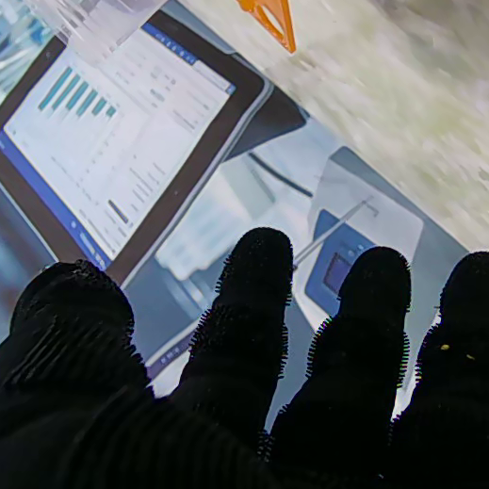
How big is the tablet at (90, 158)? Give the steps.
True size ≈ 38.1 cm
Edges: (36, 232), (188, 29)
Apparent size = √((188 − 36)² + (232 − 29)²) = 254 px
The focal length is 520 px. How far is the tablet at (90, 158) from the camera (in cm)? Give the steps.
Distance from the camera = focal length × true size ÷ apparent size = 520 × 38.1 ÷ 254 = 78.0 cm
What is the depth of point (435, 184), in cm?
38.7
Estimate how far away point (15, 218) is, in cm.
73.7
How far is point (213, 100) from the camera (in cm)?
74.8
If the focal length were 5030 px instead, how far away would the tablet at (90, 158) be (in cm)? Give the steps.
Distance from the camera = focal length × true size ÷ apparent size = 5030 × 38.1 ÷ 254 = 754.5 cm
